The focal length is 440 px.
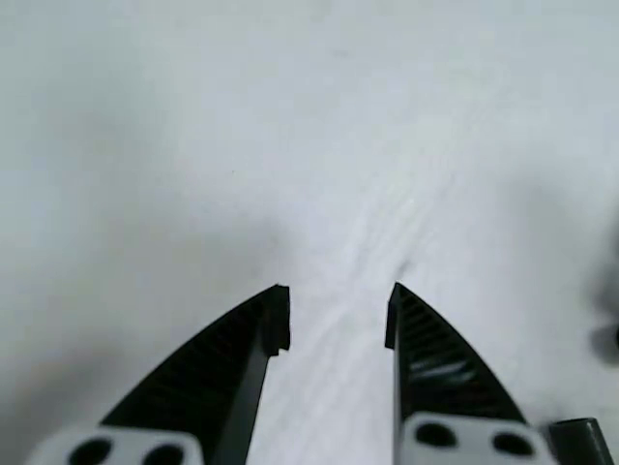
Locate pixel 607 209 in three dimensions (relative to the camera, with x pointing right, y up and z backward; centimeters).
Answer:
(15.5, 1.2, -22.7)

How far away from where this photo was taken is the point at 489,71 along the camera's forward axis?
0.264 metres

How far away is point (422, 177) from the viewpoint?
228mm

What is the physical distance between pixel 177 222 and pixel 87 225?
0.133ft

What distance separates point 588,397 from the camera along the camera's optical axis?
186 millimetres

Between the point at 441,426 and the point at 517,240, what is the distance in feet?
0.535

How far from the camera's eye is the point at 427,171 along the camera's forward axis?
229 millimetres

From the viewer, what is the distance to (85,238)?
0.200 meters

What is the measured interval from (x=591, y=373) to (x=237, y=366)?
0.559 feet

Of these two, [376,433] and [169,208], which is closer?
[376,433]

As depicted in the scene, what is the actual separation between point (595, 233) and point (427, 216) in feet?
0.279

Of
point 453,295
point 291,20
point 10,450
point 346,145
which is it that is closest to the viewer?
point 10,450

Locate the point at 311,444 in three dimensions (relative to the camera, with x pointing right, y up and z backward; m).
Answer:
(0.001, -0.082, -0.170)

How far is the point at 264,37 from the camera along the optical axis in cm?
26.3

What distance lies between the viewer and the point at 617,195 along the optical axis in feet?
0.759

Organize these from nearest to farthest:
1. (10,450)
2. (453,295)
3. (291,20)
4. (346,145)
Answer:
(10,450) < (453,295) < (346,145) < (291,20)

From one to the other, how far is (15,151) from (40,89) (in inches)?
1.60

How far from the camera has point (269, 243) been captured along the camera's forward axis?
206 mm

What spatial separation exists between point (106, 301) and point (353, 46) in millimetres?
198

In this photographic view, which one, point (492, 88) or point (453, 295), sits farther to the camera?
point (492, 88)

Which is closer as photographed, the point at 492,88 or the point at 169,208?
the point at 169,208

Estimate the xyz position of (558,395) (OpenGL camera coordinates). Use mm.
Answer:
(106, -69, -186)

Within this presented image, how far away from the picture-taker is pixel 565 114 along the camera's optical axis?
25.3 centimetres
